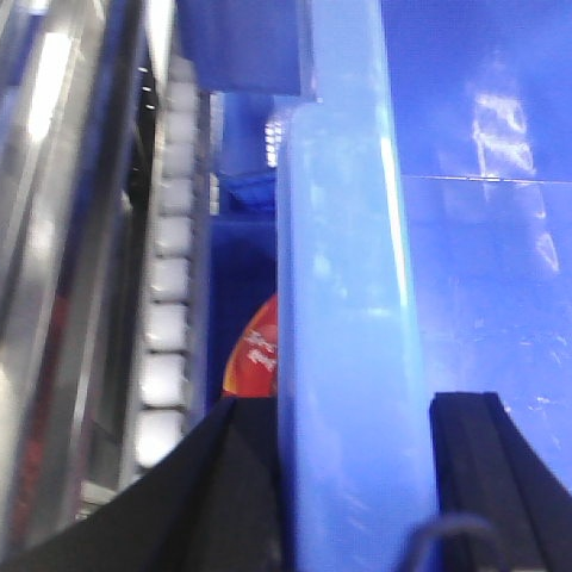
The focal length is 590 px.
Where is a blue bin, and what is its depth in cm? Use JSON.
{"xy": [553, 359], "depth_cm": 29.4}
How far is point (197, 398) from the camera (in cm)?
37.3
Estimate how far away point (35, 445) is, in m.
0.324
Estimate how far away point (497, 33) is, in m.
0.245
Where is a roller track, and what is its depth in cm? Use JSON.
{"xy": [166, 335], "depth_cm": 39.0}
